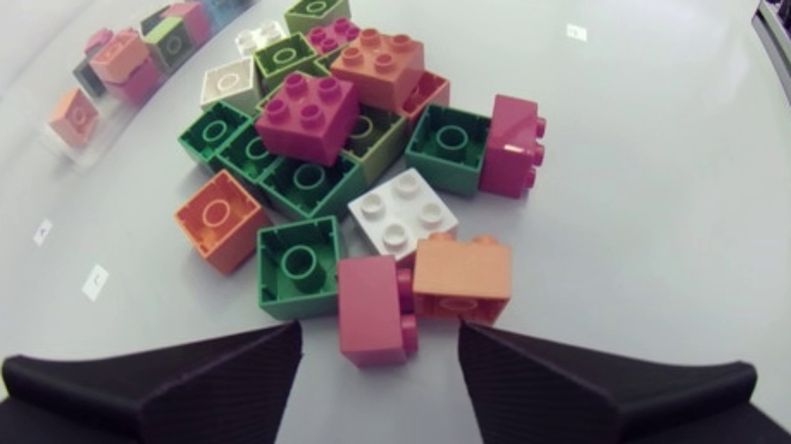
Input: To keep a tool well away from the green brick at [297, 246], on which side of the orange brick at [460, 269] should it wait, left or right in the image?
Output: right
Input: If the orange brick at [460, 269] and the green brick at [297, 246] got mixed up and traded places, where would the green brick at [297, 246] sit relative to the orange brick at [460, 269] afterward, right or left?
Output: right
